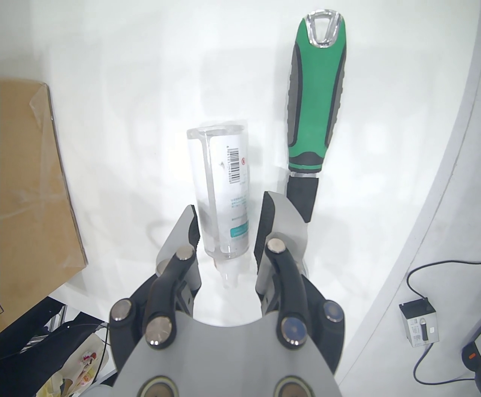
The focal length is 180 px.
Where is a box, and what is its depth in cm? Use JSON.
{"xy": [42, 252], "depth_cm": 19.7}
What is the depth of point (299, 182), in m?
0.12
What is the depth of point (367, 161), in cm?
12.5
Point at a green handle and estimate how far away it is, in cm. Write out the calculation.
Location: (318, 69)
Edges: (305, 173), (320, 42)
Size in the image = √((320 − 305)² + (173 − 42)²) = 132 px
True size ≈ 7.1 cm
Depth = focal length × true size ÷ size in the image = 180 × 7.1 ÷ 132 = 9.7 cm
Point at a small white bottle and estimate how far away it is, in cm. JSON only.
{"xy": [218, 149], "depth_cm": 8.4}
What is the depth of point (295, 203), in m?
0.13
